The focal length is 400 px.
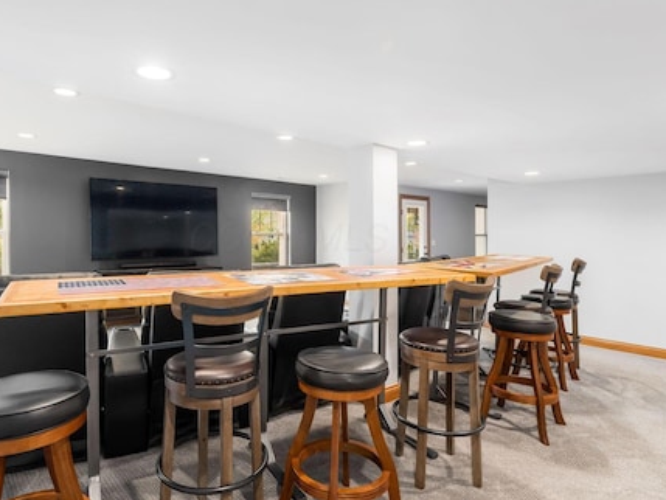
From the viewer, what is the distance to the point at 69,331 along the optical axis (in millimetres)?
2009

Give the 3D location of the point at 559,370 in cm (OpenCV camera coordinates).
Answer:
(184, 99, 362)

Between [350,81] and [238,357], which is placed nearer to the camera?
[238,357]

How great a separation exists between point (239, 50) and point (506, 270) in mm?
2397

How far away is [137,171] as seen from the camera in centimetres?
563

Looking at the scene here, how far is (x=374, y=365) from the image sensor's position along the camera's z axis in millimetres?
1717

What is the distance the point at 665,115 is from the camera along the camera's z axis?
271 centimetres

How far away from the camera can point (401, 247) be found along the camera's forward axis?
27.5ft

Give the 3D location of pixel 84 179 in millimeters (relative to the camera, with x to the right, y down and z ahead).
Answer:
(-3401, -967, 5113)

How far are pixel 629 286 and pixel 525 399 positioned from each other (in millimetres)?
3549

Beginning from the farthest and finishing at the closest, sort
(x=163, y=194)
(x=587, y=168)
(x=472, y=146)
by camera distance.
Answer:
(x=163, y=194) > (x=587, y=168) > (x=472, y=146)

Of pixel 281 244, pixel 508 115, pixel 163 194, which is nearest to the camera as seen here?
pixel 508 115

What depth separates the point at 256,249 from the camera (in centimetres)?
743

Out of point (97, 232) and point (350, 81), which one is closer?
point (350, 81)

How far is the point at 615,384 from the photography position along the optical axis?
392cm

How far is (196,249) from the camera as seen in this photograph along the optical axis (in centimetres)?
626

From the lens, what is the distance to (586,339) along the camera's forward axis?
18.1ft

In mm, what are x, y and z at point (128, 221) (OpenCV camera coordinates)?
(-2960, -418, 5471)

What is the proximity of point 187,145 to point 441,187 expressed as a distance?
213 inches

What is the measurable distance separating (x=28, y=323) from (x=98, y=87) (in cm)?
129

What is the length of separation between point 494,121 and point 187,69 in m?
2.03

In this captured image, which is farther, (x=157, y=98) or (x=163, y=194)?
(x=163, y=194)

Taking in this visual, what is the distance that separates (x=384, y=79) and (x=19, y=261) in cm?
500
